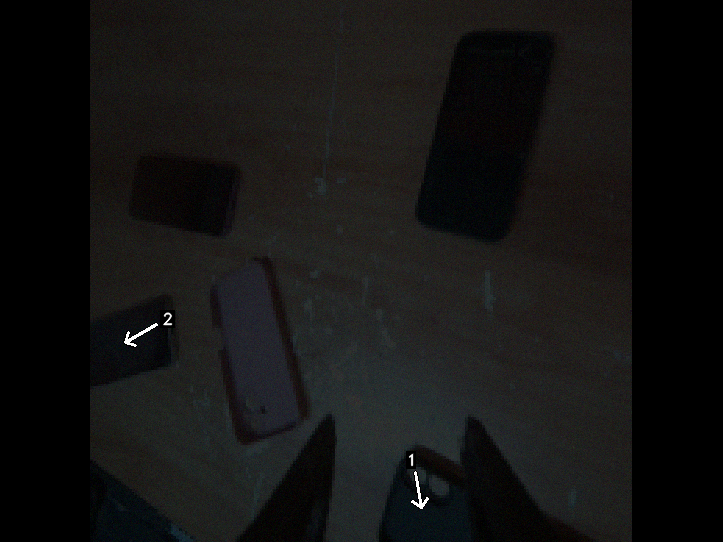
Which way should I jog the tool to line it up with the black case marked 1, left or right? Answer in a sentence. The black case marked 1 lies to the gripper's right.
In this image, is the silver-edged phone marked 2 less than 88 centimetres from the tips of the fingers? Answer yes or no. yes
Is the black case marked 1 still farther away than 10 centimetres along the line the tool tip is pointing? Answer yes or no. no
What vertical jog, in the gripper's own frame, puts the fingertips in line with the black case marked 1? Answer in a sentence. From the hand camera's perspective, the black case marked 1 is offset from the gripper centerline by 17.3 centimetres down.
